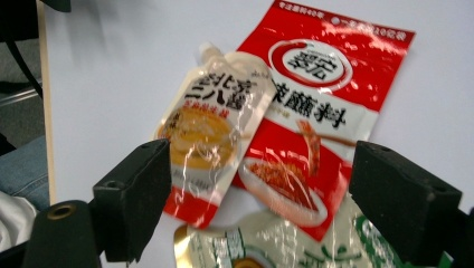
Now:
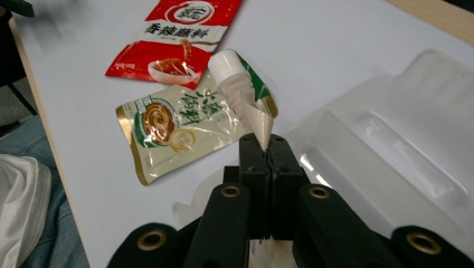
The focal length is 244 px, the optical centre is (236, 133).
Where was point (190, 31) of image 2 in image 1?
[313, 105]
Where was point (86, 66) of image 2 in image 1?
[133, 113]
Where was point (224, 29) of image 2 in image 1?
[372, 119]
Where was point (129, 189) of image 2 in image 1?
out of view
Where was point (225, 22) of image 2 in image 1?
[373, 104]
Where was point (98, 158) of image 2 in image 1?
out of view
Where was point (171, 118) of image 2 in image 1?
out of view
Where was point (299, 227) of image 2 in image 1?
on the gripper
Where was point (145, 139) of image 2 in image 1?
out of view
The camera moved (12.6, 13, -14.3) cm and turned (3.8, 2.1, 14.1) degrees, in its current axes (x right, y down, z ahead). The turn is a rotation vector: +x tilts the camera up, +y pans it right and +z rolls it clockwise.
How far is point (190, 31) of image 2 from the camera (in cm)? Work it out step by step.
Match in image 1: (313, 105)
Lens distortion: small
With the camera's turn undone = (313, 105) rotated by (-3.8, -2.1, -14.1) degrees = (296, 105)
Parallax in x = 296 − 190 = 106 px
Pixels from centre = 296 − 236 = 60 px
Depth = (focal length × move right − pixels from centre × move ahead) / parallax = (244 × 12.6 − 60 × (-14.3)) / 106 = (3074.4 − (-858)) / 106 = 3932.4 / 106 = 37.1 cm
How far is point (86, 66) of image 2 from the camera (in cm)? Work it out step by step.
Match in image 1: (133, 113)
Lens distortion: small
With the camera's turn undone = (133, 113) rotated by (-3.8, -2.1, -14.1) degrees = (123, 156)
Parallax in y = 156 − 66 = 90 px
Pixels from centre = 156 − 133 = 23 px
Depth = (focal length × move down − pixels from centre × move ahead) / parallax = (244 × 13 − 23 × (-14.3)) / 90 = (3172 − (-328.9)) / 90 = 3500.9 / 90 = 38.9 cm
